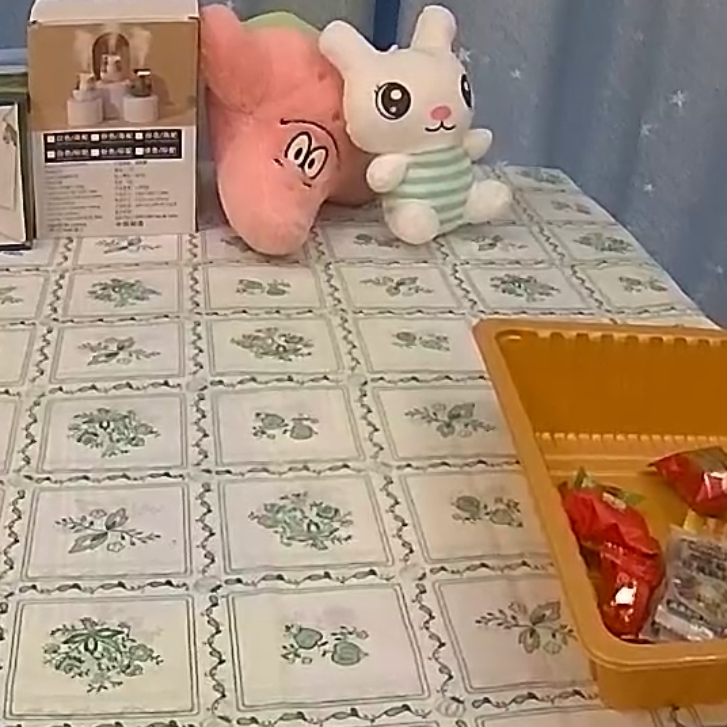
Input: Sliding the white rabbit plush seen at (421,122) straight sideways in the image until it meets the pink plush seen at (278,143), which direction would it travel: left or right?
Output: left
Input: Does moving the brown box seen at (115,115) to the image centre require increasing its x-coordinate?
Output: yes
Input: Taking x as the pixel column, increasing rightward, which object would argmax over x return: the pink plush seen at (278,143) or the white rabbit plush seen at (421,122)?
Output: the white rabbit plush
